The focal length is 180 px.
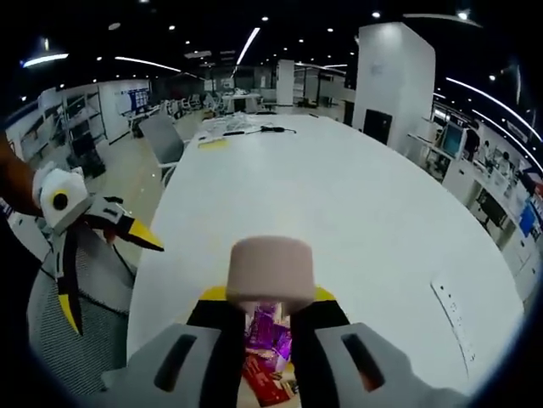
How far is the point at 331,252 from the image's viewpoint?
1.060ft

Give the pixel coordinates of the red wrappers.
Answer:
(265, 374)

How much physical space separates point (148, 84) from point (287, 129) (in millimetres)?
7383

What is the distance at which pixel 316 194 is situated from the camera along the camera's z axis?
1.568 ft

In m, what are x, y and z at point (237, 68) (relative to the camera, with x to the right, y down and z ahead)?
(-1.163, -4.979, 5.018)

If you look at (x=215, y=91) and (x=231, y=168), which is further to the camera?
(x=215, y=91)

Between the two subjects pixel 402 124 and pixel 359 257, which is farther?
pixel 402 124

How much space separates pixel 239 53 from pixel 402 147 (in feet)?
19.99

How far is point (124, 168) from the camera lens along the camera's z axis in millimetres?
2791

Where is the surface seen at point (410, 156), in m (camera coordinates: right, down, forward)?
(2.346, -0.821, 2.223)

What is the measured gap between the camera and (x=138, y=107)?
4.60m

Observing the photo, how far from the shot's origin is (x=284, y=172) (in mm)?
567

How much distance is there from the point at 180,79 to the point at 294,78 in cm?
428.1

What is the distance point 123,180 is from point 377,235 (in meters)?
3.58

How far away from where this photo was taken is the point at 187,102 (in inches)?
214.78

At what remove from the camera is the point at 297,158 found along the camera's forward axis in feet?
2.19

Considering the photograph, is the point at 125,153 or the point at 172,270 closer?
the point at 172,270

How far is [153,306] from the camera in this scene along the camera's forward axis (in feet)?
0.72
